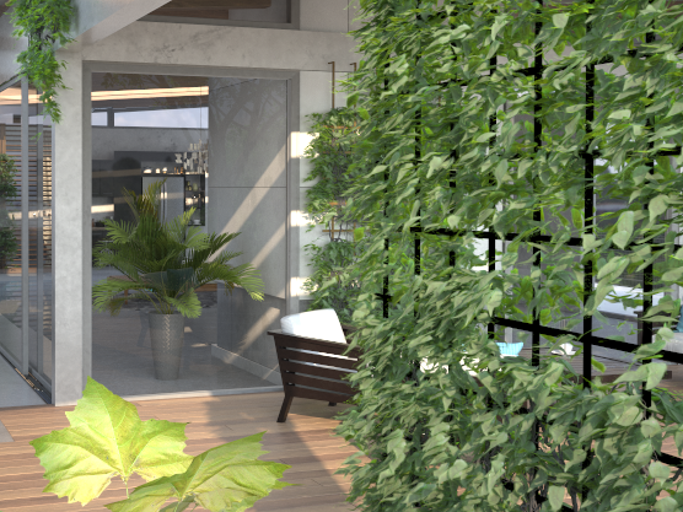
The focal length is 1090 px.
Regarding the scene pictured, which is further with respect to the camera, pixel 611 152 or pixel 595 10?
pixel 595 10

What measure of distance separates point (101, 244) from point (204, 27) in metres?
1.91

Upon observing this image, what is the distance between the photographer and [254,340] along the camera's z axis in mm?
8953

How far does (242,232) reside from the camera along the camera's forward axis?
8852mm

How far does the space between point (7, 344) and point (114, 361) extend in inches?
101

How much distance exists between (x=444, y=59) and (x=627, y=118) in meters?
0.74

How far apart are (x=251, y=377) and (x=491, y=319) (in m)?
6.16

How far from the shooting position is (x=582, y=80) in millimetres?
2531

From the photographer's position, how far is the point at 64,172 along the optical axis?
814 centimetres

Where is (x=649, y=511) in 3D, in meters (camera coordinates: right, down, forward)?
(0.66, 0.55, 2.43)

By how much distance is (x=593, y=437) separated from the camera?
2.52 metres

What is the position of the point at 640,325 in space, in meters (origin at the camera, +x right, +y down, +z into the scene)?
(2.63, 0.61, 9.94)

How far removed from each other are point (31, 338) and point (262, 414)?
111 inches

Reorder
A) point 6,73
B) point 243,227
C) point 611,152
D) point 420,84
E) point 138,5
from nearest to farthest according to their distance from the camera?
point 611,152, point 420,84, point 138,5, point 243,227, point 6,73

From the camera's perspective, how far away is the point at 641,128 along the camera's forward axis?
2.31 metres

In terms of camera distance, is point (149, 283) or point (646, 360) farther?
point (149, 283)

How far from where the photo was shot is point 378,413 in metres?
3.65

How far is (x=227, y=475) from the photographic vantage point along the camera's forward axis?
3.07 feet

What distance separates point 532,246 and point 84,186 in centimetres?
591

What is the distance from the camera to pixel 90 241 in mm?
8268

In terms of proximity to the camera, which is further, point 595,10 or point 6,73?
point 6,73

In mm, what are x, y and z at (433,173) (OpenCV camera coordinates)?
(257, -234, 3108)

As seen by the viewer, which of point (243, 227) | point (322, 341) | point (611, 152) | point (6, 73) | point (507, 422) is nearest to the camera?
point (611, 152)
